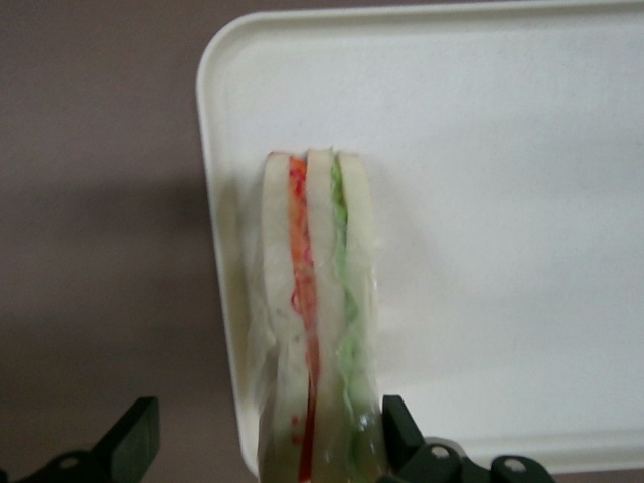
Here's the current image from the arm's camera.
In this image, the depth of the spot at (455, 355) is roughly 23.6 centimetres.
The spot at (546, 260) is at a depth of 22.3 centimetres.
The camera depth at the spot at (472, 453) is 25.3 centimetres.
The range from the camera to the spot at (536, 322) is 23.2 centimetres.
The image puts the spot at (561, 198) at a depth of 21.5 centimetres.
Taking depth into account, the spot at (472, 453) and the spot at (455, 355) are 7.3 centimetres apart.
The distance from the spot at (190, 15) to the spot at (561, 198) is 21.7 centimetres.
